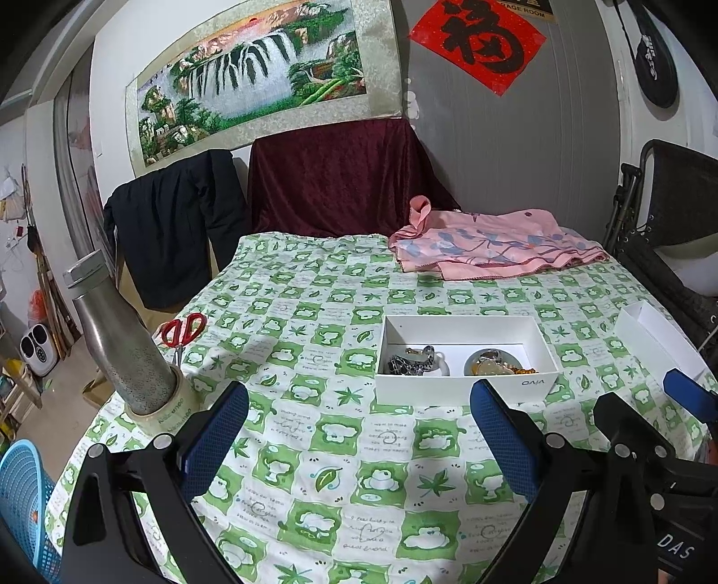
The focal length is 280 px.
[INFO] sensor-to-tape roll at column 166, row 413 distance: 220 millimeters
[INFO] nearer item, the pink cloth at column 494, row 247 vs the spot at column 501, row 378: the spot at column 501, row 378
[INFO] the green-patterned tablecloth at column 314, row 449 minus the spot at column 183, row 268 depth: -531 millimeters
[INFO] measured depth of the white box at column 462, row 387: 237 millimeters
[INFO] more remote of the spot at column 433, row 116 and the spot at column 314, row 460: the spot at column 433, row 116
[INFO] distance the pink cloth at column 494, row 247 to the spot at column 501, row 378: 370 millimeters
